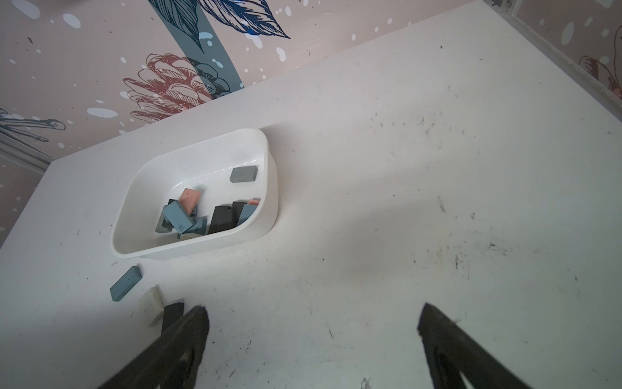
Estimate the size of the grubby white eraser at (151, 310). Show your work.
Actual size: about 4.7 cm
Edges: (147, 290), (155, 324)
Size in the image = sqrt((155 - 147)^2 + (324 - 290)^2) = 35 px
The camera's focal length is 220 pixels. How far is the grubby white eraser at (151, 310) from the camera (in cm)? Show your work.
Distance = focal length * actual size / size in the image = 220 * 4.7 / 35 = 29.5 cm
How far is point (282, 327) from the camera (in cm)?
25.8
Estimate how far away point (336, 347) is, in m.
0.236
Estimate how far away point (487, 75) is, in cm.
34.0
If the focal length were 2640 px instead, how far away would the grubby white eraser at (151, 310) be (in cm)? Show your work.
Distance = focal length * actual size / size in the image = 2640 * 4.7 / 35 = 354.5 cm
